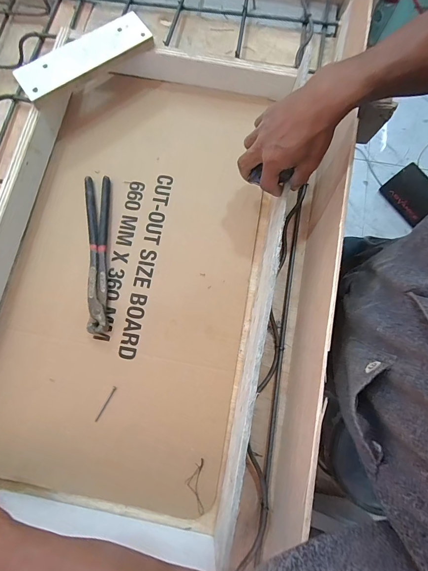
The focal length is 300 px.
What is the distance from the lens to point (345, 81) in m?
0.294

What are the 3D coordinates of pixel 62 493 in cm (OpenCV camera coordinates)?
(-20.4, 28.0, 40.2)

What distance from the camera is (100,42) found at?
1.459 feet

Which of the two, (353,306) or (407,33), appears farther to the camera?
(353,306)

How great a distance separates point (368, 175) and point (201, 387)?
146.7cm

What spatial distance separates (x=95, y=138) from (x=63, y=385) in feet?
1.328

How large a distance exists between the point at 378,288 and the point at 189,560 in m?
0.379

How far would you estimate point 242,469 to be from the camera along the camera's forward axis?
330mm

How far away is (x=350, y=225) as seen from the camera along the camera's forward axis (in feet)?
4.749

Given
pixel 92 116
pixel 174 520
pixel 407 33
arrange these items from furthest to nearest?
1. pixel 92 116
2. pixel 174 520
3. pixel 407 33

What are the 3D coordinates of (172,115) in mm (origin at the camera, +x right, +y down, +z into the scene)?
(-71, -292, 502)

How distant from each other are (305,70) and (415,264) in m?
0.322

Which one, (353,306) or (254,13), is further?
(254,13)

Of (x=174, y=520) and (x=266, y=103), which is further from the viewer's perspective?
(x=266, y=103)

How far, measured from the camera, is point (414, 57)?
28.6cm

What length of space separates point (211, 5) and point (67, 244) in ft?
1.698

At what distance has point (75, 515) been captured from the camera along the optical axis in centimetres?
37.8

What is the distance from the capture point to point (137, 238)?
46.4cm

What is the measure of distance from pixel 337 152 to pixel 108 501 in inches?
22.28

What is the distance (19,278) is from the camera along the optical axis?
45.8 centimetres

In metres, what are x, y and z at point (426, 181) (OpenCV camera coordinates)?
(0.929, -0.455, 1.313)

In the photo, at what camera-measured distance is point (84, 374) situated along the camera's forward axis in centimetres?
43.3

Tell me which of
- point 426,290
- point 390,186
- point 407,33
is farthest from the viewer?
point 390,186
